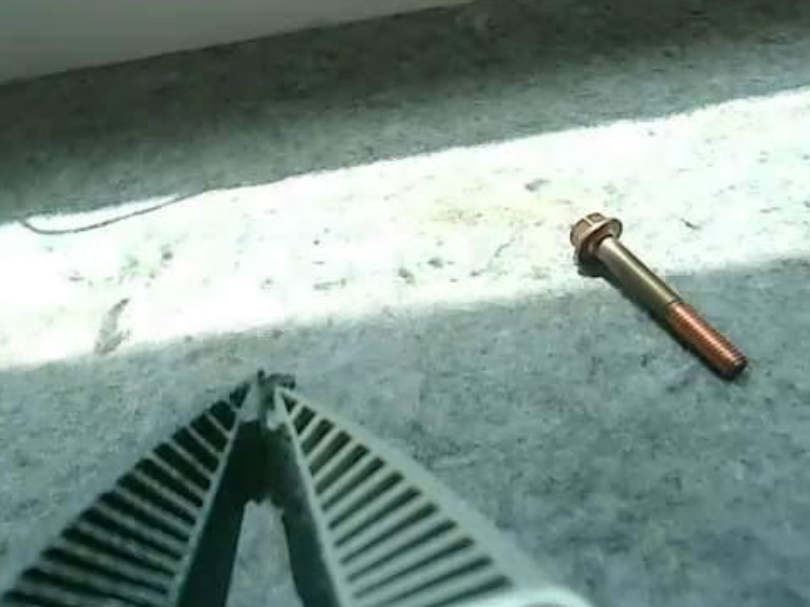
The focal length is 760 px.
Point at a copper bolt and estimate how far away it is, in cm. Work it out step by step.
Position in the image: (596, 232)
Endpoints: (578, 220), (734, 375)
Apparent span = √((734 − 578)² + (375 − 220)²) = 220 px
Real span ≈ 7.4 cm
Distance = focal length × real span ÷ apparent span = 760 × 7.4 ÷ 220 = 25.6 cm
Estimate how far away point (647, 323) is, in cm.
26.8
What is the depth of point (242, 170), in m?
0.364
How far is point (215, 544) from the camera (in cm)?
9.8
